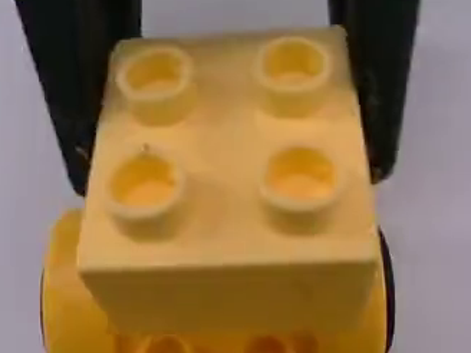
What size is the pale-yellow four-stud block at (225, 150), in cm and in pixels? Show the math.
True size: about 4.0 cm
Endpoints: (222, 35), (230, 330)
Size in the image = sqrt((230 - 222)^2 + (330 - 35)^2) = 295 px
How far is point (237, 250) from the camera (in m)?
0.061
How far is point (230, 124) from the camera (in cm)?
6.9
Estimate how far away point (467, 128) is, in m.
0.147
